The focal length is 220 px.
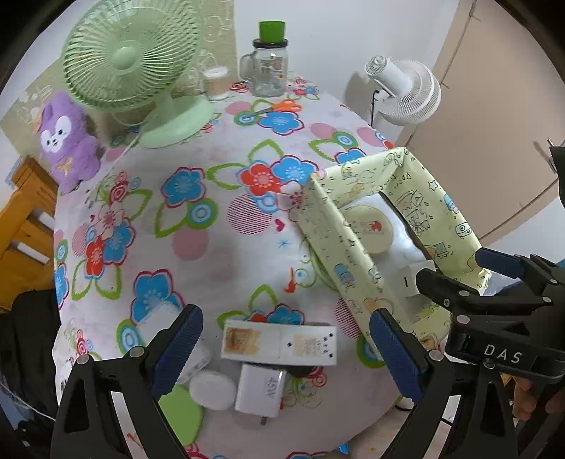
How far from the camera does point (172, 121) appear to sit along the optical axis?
33.9 centimetres

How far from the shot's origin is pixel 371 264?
0.165 meters

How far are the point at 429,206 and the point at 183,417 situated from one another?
402 mm

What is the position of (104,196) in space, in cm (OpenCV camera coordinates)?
(-33.7, -9.5, 29.4)

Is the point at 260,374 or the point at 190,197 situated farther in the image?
the point at 190,197

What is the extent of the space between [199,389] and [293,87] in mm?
620

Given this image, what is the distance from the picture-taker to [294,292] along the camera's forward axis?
254 mm

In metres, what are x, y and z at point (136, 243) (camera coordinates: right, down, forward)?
(-0.217, -0.005, 0.265)

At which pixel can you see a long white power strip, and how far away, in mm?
[279, 341], 210 mm

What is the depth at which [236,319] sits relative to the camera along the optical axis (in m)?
0.238

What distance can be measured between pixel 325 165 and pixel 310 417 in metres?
0.362

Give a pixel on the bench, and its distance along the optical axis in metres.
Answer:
(219, 247), 0.270 metres

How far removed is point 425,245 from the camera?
10.16 inches

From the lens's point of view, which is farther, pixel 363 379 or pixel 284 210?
pixel 284 210

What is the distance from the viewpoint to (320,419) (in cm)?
19.5

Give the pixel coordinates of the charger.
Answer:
(411, 281)

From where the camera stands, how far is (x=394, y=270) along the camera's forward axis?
0.863 ft

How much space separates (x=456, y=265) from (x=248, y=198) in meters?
0.301

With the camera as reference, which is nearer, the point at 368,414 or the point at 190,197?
the point at 368,414

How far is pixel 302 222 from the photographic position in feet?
0.855
